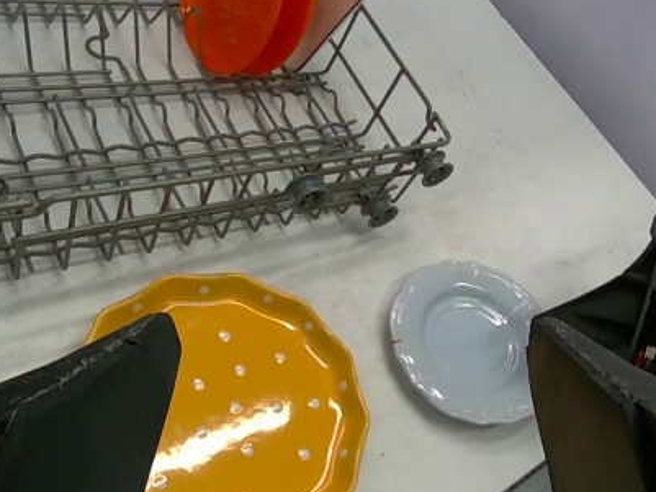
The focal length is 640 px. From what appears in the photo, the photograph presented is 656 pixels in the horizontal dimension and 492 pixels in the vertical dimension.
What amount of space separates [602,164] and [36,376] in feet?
2.598

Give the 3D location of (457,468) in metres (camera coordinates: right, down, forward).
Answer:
(0.097, 0.167, 0.473)

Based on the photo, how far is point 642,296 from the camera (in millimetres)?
467

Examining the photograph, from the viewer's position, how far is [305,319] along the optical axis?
47.4 cm

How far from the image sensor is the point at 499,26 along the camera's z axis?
875mm

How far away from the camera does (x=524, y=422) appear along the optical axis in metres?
0.518

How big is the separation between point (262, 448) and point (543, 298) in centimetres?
32.5

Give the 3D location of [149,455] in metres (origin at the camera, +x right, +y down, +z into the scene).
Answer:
(-0.037, 0.044, 0.135)

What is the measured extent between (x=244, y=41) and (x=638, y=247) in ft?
1.606

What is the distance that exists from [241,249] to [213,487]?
0.187m

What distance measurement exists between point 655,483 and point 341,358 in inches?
15.41

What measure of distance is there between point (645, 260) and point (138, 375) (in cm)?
44.1

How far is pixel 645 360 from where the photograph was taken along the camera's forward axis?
458 millimetres

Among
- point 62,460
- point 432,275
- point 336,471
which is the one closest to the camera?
point 62,460

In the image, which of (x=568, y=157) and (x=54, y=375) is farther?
(x=568, y=157)

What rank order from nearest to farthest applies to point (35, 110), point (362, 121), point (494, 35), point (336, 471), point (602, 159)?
1. point (336, 471)
2. point (35, 110)
3. point (362, 121)
4. point (602, 159)
5. point (494, 35)

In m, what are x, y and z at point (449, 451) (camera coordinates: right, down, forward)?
(0.092, 0.156, 0.478)

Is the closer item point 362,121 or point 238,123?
point 238,123

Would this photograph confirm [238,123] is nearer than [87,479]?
No

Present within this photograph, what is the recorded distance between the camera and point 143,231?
481mm

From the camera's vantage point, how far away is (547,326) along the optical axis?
0.435 ft

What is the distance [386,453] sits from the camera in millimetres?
460

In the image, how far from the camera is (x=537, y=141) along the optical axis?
75.5 cm
